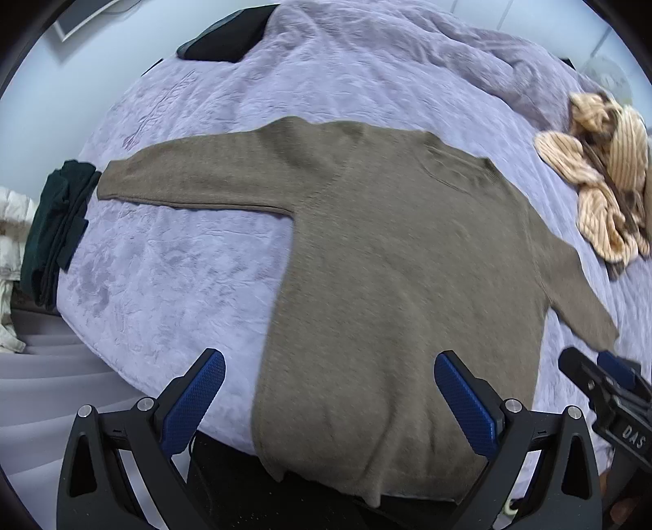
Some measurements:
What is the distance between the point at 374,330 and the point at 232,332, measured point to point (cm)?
16.2 cm
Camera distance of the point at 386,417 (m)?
0.238 m.
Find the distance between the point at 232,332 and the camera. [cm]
The point at 232,332 sits about 26.8 cm away.
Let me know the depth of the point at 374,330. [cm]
Its depth is about 27.4 cm.
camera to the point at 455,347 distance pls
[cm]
I'd say 27.4 cm.
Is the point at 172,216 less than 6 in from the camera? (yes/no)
No
